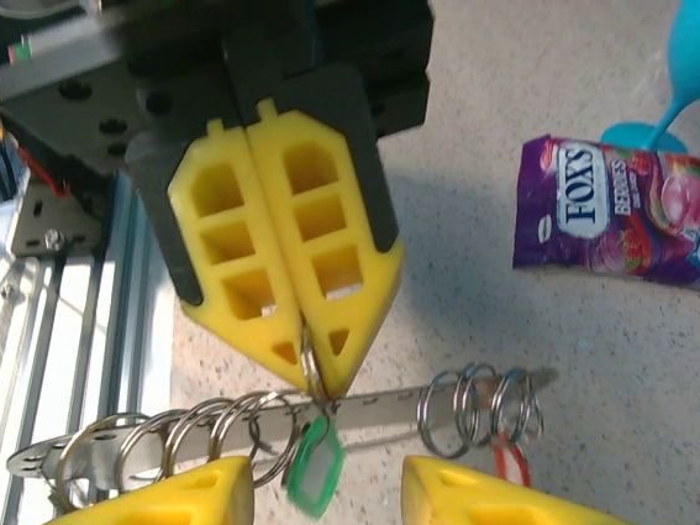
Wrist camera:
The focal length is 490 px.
Measured against the claw, the snack packet at (x=605, y=209) lies right.
Counting only the direction the gripper points, the snack packet at (x=605, y=209) is ahead of the jaw tips by 27.6 cm.
